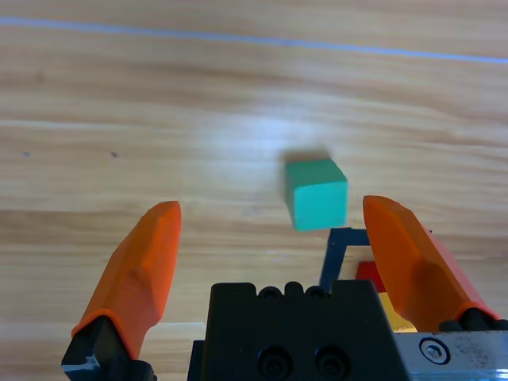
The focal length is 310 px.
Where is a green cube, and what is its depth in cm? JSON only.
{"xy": [316, 184], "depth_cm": 22.7}
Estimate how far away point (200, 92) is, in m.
0.229
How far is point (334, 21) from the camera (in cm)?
21.3
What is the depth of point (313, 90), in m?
0.234
